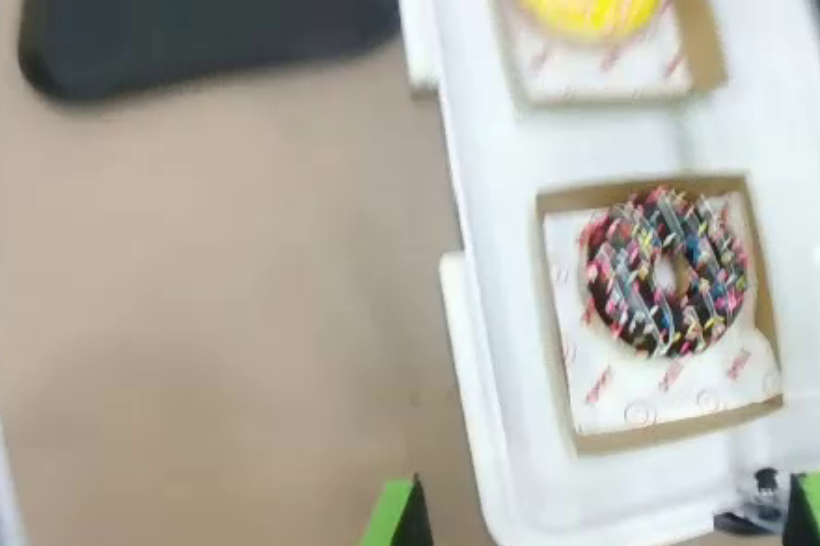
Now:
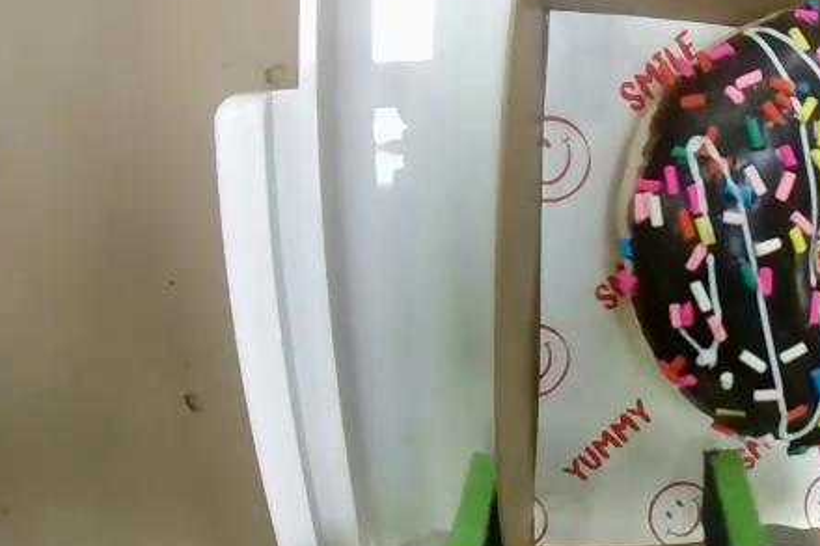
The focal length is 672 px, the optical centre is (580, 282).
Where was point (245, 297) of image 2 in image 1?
[455, 327]
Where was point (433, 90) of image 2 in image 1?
[506, 252]
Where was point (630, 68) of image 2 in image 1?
[577, 231]
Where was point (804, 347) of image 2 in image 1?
[657, 307]
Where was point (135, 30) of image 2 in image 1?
[376, 240]
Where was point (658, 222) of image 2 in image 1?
[596, 276]
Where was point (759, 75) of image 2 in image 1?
[619, 220]
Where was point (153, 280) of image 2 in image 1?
[394, 344]
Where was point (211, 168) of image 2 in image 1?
[419, 294]
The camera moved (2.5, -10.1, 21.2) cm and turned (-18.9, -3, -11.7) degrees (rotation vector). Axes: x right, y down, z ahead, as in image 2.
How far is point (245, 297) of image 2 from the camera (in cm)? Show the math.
In image 1: (455, 327)
Lens distortion: too large to triangulate
Depth ≈ 11.5 cm
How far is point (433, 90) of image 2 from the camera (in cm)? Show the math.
In image 1: (506, 252)
Lens distortion: too large to triangulate
Depth ≈ 13.1 cm
